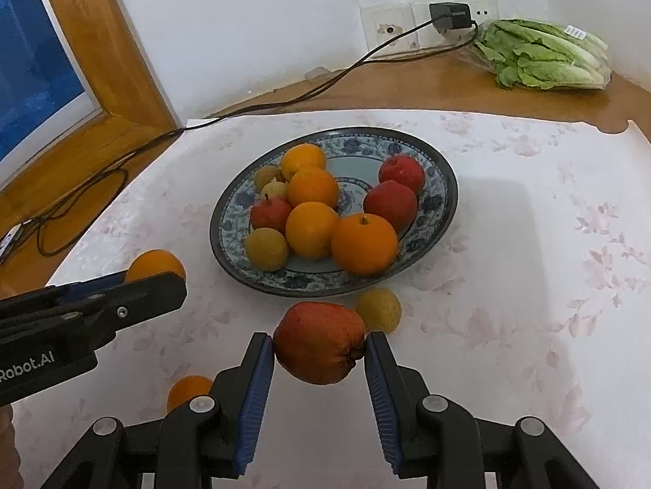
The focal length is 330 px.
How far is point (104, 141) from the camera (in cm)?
43.6
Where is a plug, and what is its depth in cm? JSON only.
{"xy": [449, 15], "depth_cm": 35.9}
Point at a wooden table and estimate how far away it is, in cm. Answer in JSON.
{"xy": [428, 78], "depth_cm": 38.1}
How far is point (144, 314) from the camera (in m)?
0.131
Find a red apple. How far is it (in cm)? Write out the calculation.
Location: (320, 350)
Endpoints: (312, 384), (324, 301)
Apparent span = √((324 − 312)² + (384 − 301)²) = 84 px
Real span ≈ 3.0 cm
Depth = focal length × real span / apparent span = 330 × 3.0 / 84 = 11.8 cm
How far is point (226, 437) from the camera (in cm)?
7.0
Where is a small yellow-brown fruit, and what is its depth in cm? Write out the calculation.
Location: (378, 308)
Endpoints: (369, 290), (391, 332)
Apparent span = √((391 − 369)² + (332 − 290)²) = 47 px
Real span ≈ 2.3 cm
Depth = focal length × real span / apparent span = 330 × 2.3 / 47 = 16.1 cm
